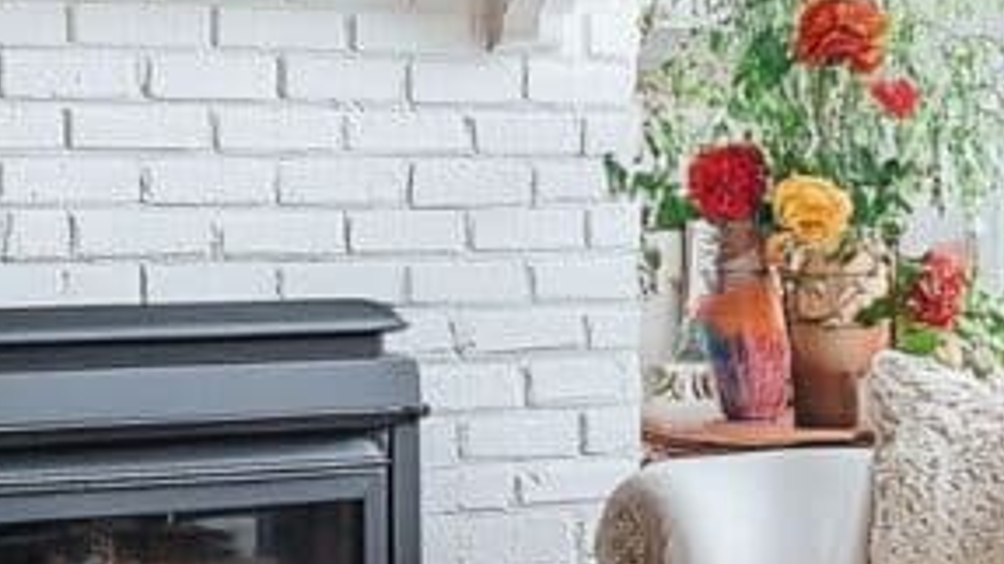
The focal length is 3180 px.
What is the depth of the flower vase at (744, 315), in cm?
456.6
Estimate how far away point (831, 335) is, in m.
4.551
